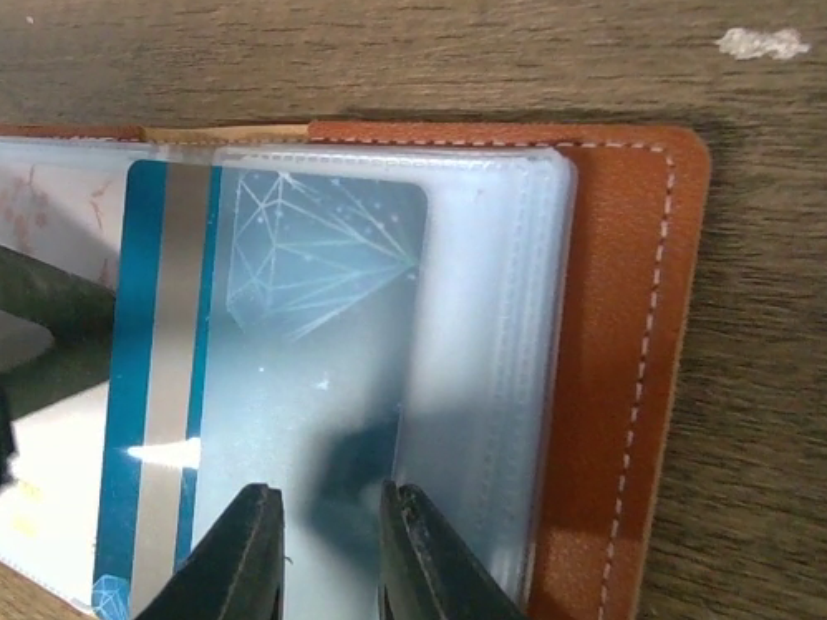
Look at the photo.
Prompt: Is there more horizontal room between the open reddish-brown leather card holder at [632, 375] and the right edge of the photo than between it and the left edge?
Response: No.

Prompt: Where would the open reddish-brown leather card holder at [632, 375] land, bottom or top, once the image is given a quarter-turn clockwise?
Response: Bottom.

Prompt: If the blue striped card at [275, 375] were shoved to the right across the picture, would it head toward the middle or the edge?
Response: The middle.

